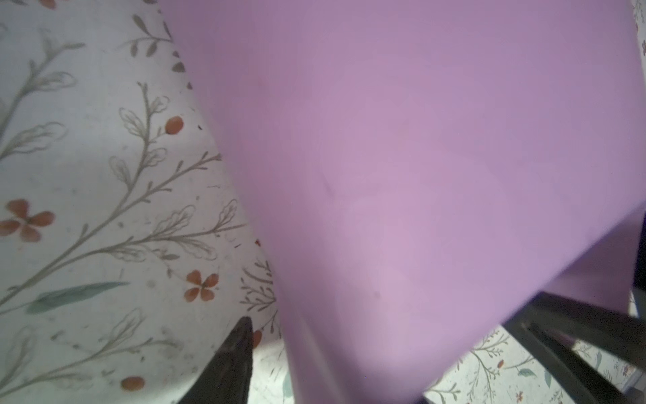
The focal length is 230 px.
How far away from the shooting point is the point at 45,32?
0.078m

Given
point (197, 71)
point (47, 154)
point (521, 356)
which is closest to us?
point (47, 154)

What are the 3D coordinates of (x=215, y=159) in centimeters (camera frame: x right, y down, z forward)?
(-4.1, -1.7, 10.2)

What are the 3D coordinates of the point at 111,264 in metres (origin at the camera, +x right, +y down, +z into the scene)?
(-0.075, 0.023, 0.087)

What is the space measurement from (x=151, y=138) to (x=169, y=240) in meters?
0.039

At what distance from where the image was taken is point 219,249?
0.101 m

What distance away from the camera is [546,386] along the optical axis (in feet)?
0.676

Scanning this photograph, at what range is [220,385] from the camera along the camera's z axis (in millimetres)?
62

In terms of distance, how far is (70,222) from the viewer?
0.270 feet

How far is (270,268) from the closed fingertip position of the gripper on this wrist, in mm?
31

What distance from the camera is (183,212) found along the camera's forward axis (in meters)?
0.095

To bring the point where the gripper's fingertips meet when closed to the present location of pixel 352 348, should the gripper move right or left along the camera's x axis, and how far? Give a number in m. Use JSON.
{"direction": "right", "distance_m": 0.020}

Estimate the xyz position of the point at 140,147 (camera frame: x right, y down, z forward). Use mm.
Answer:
(-66, -19, 89)

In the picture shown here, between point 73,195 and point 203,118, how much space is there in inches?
2.13

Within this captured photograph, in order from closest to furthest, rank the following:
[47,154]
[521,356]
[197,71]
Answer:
[47,154] → [197,71] → [521,356]

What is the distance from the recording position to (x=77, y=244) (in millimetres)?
83

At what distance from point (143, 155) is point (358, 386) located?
4.63 inches

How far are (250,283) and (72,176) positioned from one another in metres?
0.077

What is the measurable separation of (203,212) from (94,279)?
0.044 metres

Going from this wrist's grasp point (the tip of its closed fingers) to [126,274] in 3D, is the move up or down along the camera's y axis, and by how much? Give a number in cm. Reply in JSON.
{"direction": "up", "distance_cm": 2.3}

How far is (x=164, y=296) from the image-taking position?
93 millimetres

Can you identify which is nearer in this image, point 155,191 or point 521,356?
point 155,191

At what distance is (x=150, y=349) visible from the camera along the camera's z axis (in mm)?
91

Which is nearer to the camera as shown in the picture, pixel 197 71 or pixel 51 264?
pixel 51 264

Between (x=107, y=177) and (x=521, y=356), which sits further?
(x=521, y=356)

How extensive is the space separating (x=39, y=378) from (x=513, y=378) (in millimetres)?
296

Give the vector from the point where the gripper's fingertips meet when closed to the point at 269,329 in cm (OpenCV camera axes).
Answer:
(-1.9, 0.9, 1.5)
